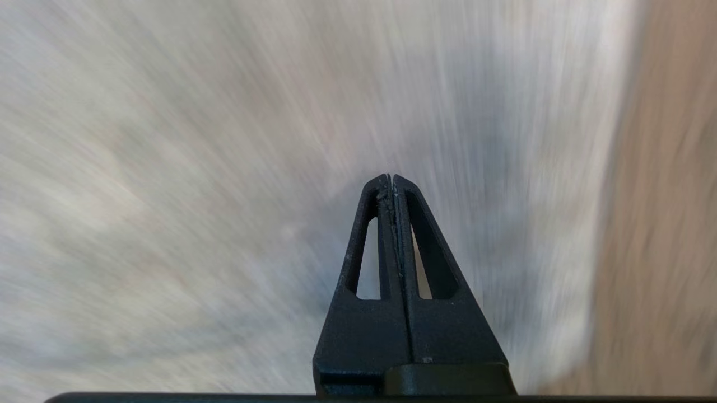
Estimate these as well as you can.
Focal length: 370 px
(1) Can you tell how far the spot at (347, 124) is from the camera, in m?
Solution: 0.129 m
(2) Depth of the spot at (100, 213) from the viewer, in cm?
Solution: 12.9 cm
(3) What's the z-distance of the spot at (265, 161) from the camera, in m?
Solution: 0.130 m
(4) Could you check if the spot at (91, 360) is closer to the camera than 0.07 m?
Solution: no
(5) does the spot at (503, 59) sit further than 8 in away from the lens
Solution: no
